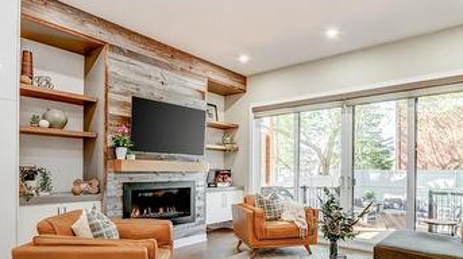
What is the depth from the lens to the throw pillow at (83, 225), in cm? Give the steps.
Opposite edges: (82, 210), (89, 238)
True size parallel to the image plane ≈ 21.6 cm
Apparent size = √((89 − 82)² + (238 − 210)²) = 29 px
Focal length ≈ 310 px
Depth = focal length × true size / apparent size = 310 × 21.6 / 29 = 230.9 cm
